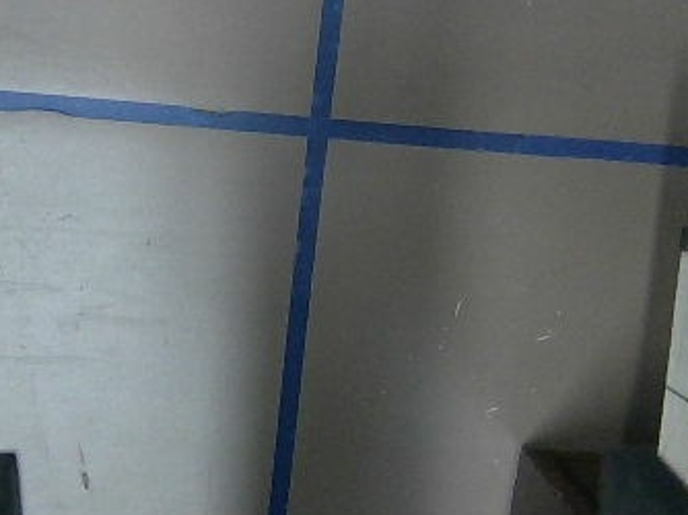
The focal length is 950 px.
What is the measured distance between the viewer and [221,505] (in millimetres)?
477

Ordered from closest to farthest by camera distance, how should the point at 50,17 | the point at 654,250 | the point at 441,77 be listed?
the point at 50,17 < the point at 441,77 < the point at 654,250

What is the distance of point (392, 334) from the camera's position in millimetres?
471

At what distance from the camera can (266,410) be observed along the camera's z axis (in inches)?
18.50

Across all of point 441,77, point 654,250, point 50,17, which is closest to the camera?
point 50,17

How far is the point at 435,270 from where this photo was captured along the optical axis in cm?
46.7

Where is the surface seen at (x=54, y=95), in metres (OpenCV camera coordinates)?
(-0.130, -0.073, 0.418)

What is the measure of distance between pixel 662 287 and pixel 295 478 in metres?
0.205

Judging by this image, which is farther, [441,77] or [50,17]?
[441,77]

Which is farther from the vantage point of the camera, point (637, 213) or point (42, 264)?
point (637, 213)

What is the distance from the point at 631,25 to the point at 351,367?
207mm

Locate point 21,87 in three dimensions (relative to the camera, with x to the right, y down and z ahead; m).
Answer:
(-0.145, -0.077, 0.415)

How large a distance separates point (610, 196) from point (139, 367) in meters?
0.241

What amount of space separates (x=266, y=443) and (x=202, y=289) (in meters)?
0.085

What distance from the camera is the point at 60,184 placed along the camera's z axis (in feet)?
1.406

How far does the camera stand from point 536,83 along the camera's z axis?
0.454m

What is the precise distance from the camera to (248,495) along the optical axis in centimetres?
47.9

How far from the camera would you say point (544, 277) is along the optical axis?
47.7cm

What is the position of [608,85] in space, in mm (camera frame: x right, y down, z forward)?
(123, -81, 460)

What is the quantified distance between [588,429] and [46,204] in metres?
0.291

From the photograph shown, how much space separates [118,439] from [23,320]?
7.5 centimetres

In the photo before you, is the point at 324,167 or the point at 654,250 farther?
the point at 654,250

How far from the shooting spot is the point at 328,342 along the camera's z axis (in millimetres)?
467
